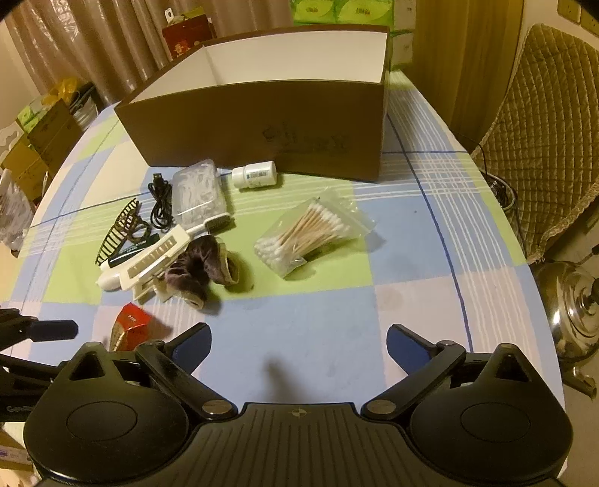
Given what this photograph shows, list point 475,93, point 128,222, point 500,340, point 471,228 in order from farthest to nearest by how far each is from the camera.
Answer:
1. point 475,93
2. point 128,222
3. point 471,228
4. point 500,340

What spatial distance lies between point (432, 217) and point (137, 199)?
370 mm

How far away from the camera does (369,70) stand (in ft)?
1.24

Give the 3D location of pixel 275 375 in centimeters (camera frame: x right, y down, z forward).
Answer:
(-1.7, 8.9, 20.1)

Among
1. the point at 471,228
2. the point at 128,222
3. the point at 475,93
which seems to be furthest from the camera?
the point at 475,93

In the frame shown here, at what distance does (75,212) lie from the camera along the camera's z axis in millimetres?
361

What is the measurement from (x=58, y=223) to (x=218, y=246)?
1.264ft

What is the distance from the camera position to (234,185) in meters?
0.30

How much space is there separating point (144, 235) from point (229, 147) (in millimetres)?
144

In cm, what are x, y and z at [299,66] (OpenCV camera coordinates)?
(0.3, -33.2, 40.2)

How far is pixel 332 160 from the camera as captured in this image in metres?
0.28

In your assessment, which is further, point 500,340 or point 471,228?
point 471,228

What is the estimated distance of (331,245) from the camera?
0.839 feet

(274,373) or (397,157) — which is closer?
(274,373)

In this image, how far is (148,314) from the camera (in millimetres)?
227

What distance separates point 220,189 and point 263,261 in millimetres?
104

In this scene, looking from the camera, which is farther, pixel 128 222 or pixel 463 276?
pixel 128 222

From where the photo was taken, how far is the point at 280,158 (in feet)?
0.99

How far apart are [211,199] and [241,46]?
1.069 feet

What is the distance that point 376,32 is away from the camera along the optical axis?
0.32 m

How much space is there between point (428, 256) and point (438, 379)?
0.19 metres

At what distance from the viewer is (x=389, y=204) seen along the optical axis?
0.27 meters

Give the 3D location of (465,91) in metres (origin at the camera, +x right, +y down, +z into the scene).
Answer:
(0.528, -0.528, 0.650)
